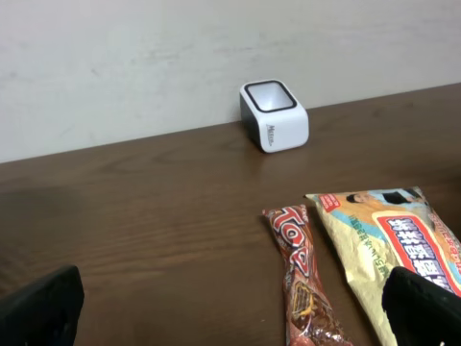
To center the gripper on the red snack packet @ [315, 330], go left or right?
right
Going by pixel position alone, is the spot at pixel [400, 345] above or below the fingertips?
below
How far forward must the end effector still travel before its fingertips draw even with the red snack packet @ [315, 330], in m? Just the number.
0.087
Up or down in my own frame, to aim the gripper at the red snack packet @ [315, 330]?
down
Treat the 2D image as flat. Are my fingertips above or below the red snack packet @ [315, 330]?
above
